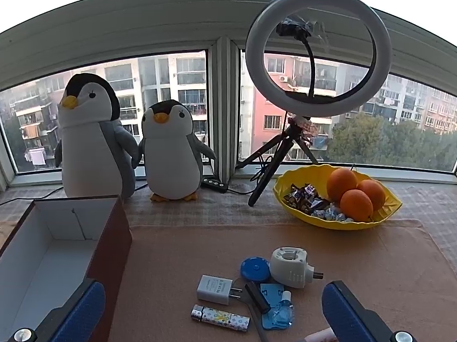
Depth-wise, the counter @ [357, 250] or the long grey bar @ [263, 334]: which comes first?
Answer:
The closer one is the long grey bar.
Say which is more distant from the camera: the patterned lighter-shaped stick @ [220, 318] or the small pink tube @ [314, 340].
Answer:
The farther one is the patterned lighter-shaped stick.
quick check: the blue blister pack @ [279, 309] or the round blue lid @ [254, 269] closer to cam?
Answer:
The closer one is the blue blister pack.
